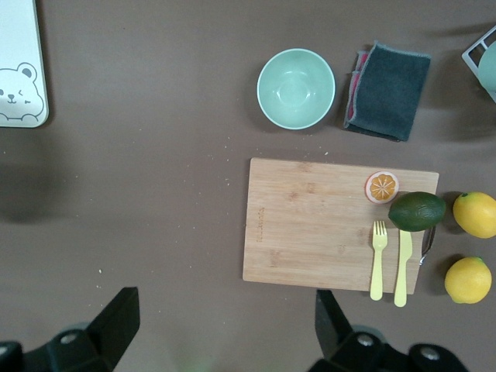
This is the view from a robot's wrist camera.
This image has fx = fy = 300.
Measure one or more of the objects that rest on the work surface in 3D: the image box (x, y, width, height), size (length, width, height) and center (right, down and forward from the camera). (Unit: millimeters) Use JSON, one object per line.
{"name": "folded dark green cloth", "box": [344, 43, 87, 98], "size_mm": [139, 114, 43], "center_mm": [224, -151, 482]}
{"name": "mint green bowl", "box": [257, 49, 79, 80], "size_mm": [118, 117, 48], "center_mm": [76, -155, 488]}
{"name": "yellow lemon", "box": [445, 257, 47, 47], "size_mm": [83, 56, 59], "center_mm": [386, 163, 532]}

